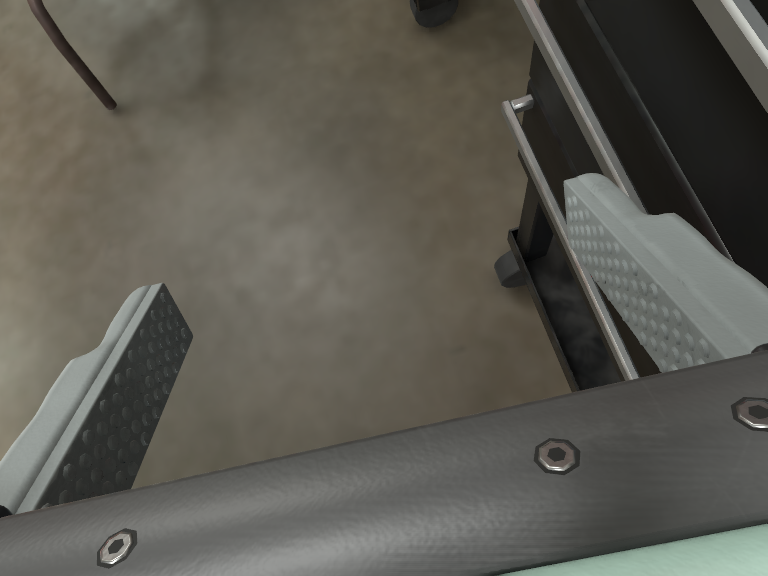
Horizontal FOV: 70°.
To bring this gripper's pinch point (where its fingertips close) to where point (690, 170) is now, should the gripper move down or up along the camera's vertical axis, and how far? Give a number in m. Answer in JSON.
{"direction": "up", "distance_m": 0.055}

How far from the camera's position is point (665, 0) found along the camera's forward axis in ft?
0.850

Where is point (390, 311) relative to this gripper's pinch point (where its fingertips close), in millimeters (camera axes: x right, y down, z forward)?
(17, 52, 890)

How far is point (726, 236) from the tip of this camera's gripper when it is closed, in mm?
217

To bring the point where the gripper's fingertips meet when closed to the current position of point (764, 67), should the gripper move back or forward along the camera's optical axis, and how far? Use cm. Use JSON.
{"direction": "forward", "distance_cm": 2.3}

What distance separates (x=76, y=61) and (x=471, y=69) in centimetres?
84.3

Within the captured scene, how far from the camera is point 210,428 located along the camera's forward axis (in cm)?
102.9

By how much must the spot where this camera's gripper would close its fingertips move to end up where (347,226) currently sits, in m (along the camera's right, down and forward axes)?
(-0.069, -0.118, 0.958)

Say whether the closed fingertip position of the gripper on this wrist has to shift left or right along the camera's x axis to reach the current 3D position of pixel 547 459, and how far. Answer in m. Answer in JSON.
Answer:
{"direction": "right", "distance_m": 0.022}

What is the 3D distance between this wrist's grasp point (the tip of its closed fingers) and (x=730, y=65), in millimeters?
192

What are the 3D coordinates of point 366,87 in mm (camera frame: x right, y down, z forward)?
(-39, -442, 1205)

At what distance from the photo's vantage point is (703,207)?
0.293 m

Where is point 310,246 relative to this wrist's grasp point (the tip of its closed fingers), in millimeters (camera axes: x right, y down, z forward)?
(-144, -77, 958)

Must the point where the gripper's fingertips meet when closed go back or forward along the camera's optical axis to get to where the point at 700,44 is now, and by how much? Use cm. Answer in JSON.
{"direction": "forward", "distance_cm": 9.3}

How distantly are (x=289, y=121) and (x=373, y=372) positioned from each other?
1.943ft

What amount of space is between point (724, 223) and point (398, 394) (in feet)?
2.520

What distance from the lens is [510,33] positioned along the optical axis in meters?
1.189

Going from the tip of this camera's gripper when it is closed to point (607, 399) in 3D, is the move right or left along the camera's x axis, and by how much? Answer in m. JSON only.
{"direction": "right", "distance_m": 0.030}

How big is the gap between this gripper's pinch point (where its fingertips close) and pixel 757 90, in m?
0.145

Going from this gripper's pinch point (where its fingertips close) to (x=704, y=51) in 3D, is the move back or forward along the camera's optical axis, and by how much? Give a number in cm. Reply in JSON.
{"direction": "forward", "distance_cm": 9.2}
